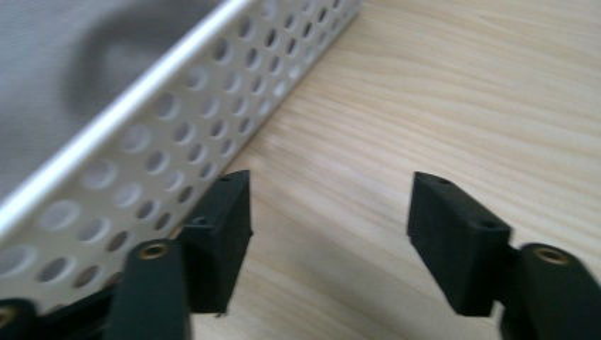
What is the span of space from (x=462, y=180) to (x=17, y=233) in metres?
0.167

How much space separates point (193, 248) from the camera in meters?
0.068

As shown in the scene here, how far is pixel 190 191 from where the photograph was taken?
0.451ft

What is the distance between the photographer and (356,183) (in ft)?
0.492

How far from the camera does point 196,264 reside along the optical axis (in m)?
0.069

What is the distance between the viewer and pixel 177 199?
132 mm

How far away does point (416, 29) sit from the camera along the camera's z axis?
0.197 m

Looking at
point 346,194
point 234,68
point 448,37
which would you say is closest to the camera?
point 234,68

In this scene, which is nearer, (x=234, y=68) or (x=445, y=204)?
(x=445, y=204)

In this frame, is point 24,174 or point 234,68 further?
point 24,174

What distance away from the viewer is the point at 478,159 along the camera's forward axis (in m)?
0.153

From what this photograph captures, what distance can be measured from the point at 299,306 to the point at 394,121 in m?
0.105

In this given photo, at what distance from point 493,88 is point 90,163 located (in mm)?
194

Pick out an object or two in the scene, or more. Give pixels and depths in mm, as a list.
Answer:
- basket (162, 142): 109 mm

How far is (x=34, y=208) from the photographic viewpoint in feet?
0.260

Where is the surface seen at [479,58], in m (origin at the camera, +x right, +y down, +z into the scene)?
(0.108, -0.067, 0.183)

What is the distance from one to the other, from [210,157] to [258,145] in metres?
0.031

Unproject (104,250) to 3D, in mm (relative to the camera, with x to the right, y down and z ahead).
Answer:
(-69, 28, 108)
